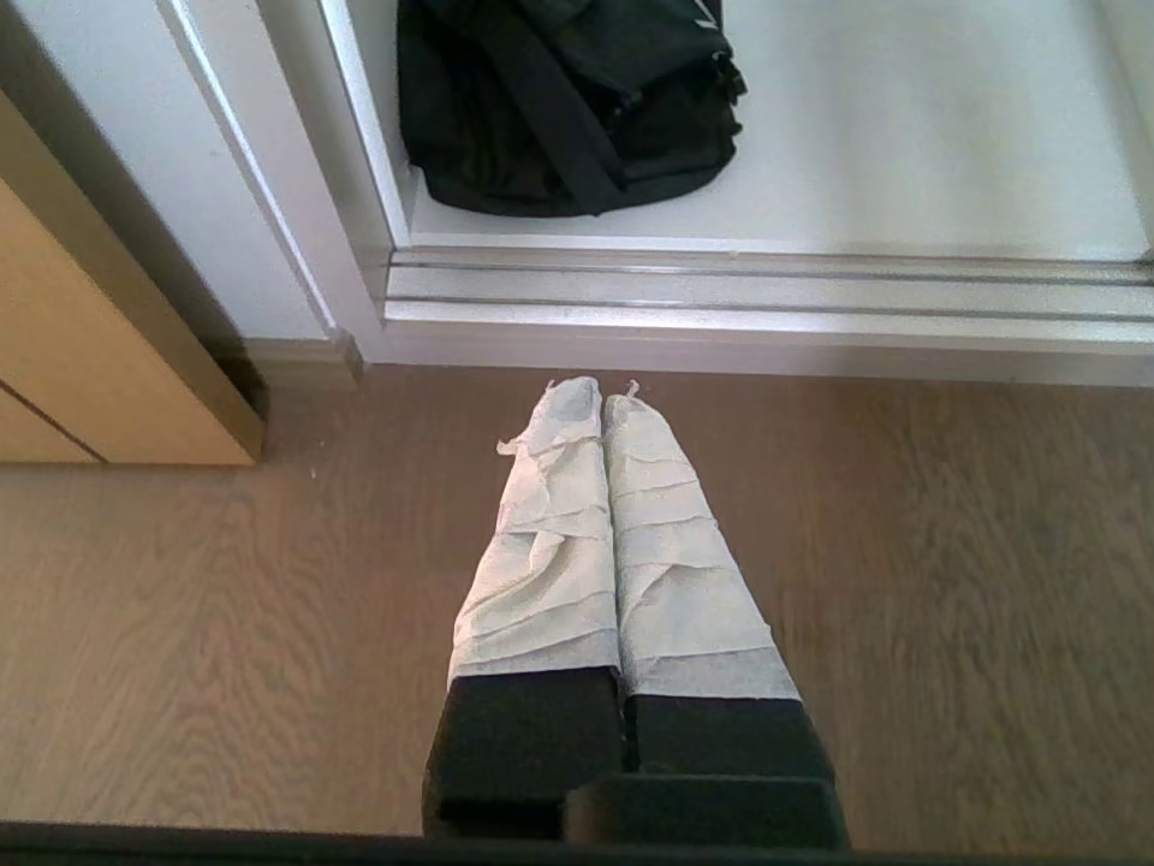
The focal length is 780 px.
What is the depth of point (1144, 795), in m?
0.634
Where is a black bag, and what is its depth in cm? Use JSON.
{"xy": [569, 94], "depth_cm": 70.5}
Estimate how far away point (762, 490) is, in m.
0.760
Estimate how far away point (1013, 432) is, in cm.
77.7
